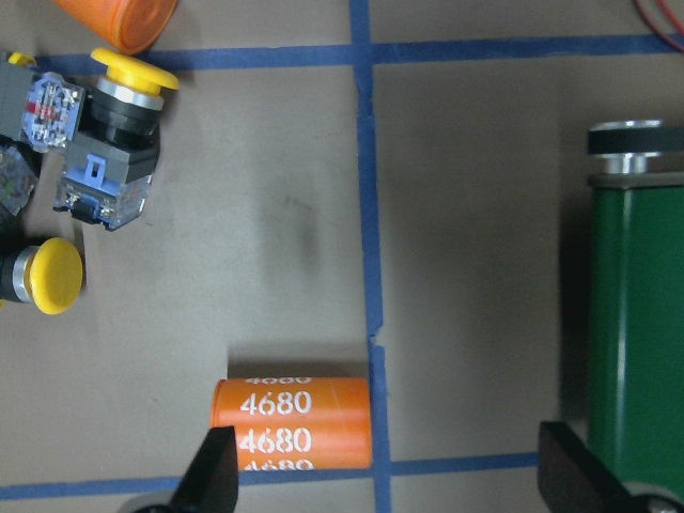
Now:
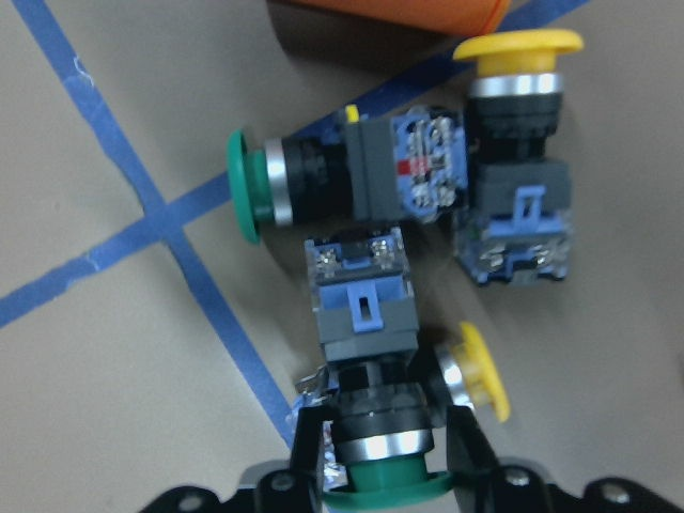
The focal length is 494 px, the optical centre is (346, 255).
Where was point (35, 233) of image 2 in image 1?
out of view
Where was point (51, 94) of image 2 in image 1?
out of view
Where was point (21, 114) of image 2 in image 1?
out of view
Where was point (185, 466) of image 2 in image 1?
out of view
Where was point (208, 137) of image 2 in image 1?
out of view
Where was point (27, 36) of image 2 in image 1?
out of view
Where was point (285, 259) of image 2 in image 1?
out of view
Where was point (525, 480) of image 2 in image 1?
on the gripper
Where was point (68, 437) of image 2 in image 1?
out of view
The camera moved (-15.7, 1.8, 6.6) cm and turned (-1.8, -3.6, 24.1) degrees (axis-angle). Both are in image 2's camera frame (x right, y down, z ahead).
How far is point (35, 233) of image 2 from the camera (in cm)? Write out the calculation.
Match in image 1: out of view, so can't triangulate
Depth: about 19.6 cm
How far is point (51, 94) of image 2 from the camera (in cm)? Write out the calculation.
Match in image 1: out of view, so can't triangulate
Depth: about 18.6 cm
